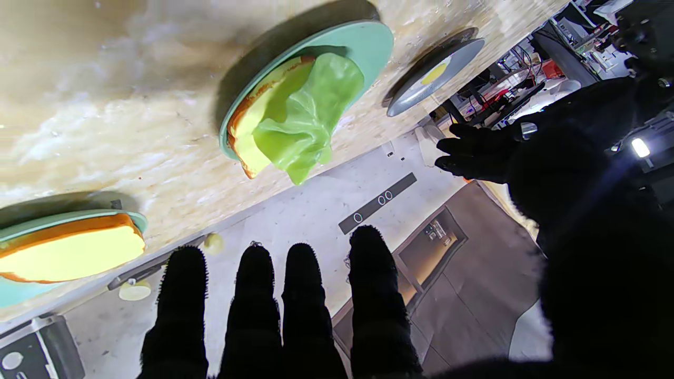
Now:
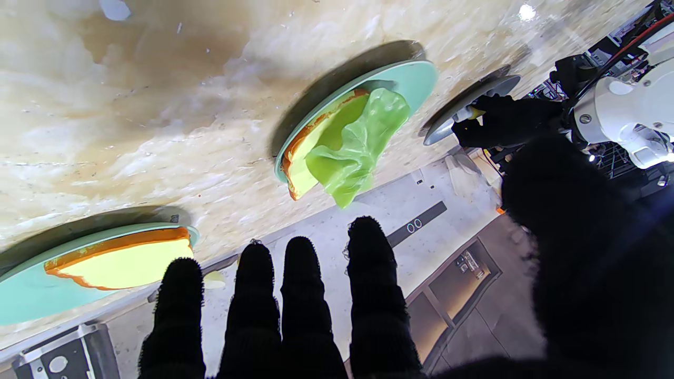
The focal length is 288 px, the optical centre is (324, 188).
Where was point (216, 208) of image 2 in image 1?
[165, 190]
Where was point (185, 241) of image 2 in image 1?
[127, 228]
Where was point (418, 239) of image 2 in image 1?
[388, 211]
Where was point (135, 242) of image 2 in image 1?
[67, 233]
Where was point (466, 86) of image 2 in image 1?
[427, 52]
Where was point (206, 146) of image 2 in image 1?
[132, 123]
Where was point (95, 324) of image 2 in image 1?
[50, 316]
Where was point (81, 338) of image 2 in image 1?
[36, 332]
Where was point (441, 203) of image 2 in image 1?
[411, 174]
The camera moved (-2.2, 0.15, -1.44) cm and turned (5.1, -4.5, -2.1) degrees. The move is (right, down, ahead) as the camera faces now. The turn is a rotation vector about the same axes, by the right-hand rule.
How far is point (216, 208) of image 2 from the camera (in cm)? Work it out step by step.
Same point in image 1: (165, 190)
Lens distortion: small
Without the rotation = (165, 190) rotated by (-5.1, 4.5, 2.1) degrees = (192, 210)
Disparity in x = 192 - 216 = -24 px
Pixels from centre = 192 - 324 = -132 px
Depth = (focal length × move right - pixels from centre × move ahead) / disparity = (288 × (-2.2) - (-132) × (-1.44)) / (-24) = (-633.6 - 190.08) / (-24) = -823.68 / (-24) = 34.3 cm
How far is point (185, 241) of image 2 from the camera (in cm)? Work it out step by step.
Same point in image 1: (127, 228)
Lens distortion: small
Without the rotation = (127, 228) rotated by (-5.1, 4.5, 2.1) degrees = (154, 245)
Disparity in x = 154 - 185 = -31 px
Pixels from centre = 154 - 324 = -170 px
Depth = (focal length × move right - pixels from centre × move ahead) / disparity = (288 × (-2.2) - (-170) × (-1.44)) / (-31) = (-633.6 - 244.8) / (-31) = -878.4 / (-31) = 28.3 cm
